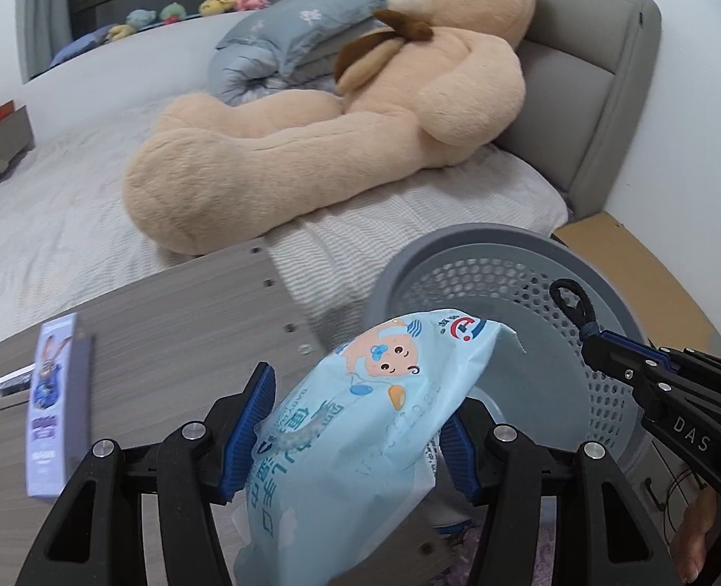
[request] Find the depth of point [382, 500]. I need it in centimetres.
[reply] ~6.9 centimetres
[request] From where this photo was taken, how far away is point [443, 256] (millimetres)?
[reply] ~290 millimetres
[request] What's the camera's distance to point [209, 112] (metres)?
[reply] ~0.507 metres
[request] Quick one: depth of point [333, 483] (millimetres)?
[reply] ~69 millimetres
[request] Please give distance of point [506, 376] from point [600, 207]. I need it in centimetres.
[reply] ~73.5 centimetres
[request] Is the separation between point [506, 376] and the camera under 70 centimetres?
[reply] yes
